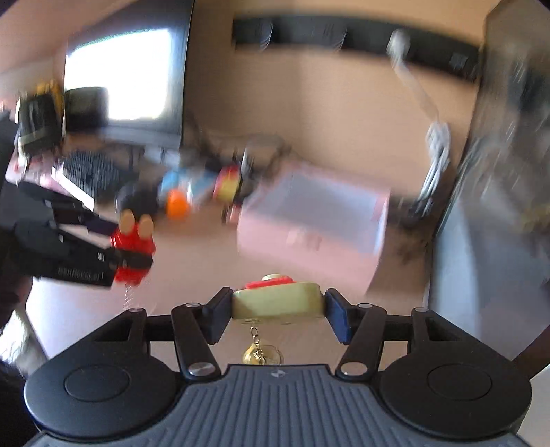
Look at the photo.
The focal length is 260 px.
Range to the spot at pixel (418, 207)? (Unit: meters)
The spot at pixel (418, 207) sits about 0.454 m away.

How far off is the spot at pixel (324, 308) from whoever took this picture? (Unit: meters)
I'd estimate 0.119 m.

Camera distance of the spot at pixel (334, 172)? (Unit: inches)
Looks like 21.6 in.

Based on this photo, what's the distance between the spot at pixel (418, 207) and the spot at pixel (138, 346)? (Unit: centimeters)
Just about 50.8 cm.

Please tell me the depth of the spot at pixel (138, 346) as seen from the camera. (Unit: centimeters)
About 6.2 cm from the camera.

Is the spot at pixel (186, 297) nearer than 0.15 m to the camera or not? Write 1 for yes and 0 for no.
0

